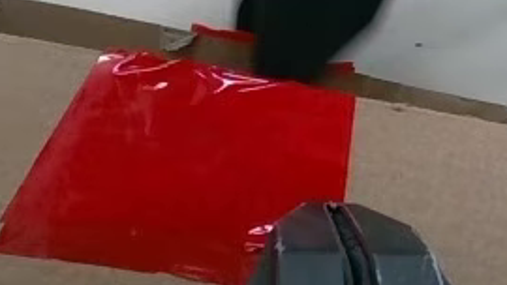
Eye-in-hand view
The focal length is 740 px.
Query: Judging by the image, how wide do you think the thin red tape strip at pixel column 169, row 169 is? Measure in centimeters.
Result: Somewhere near 4.7 cm.
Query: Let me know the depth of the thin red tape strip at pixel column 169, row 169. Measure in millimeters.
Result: Maybe 114 mm.
